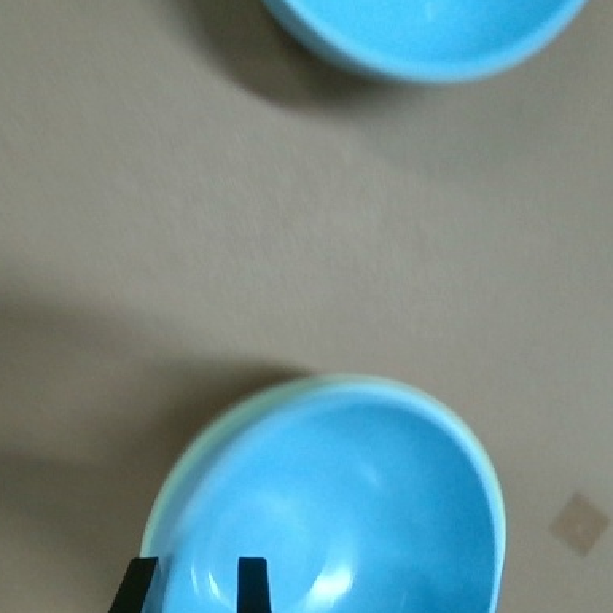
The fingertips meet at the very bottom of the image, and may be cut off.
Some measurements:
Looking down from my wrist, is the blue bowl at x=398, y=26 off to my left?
no

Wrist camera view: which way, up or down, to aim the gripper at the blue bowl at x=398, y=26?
up

